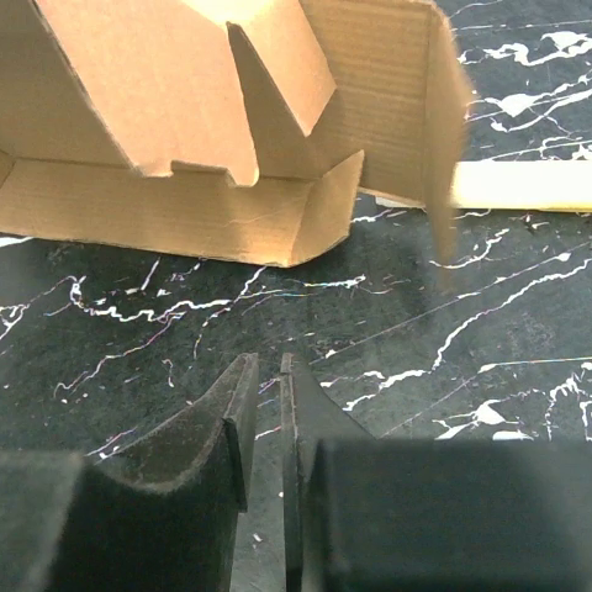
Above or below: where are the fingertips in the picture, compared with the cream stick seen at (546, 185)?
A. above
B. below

B

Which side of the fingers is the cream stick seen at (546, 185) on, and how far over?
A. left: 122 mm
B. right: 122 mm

B

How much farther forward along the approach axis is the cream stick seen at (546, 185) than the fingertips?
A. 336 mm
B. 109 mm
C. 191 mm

B

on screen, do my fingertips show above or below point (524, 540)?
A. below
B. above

B

